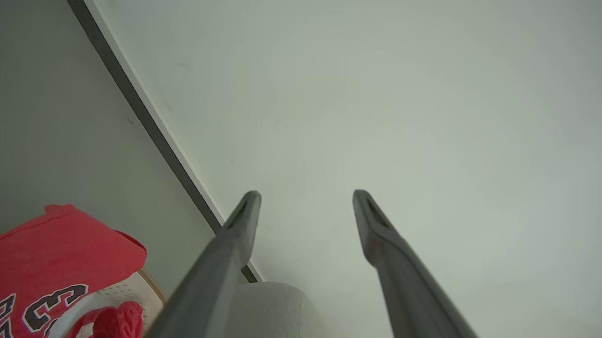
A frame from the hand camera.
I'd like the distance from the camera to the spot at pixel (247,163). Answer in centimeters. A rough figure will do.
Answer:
The camera is 70cm from the spot at pixel (247,163).
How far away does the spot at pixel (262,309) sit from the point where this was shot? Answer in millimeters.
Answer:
Approximately 607mm.
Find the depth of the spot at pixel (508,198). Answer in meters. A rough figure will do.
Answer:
I'd say 0.71m.
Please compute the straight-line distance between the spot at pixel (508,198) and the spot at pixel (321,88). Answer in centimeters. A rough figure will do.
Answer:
It comes to 69cm.
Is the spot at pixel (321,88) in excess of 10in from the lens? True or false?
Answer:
true
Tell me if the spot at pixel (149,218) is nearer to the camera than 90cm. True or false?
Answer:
true
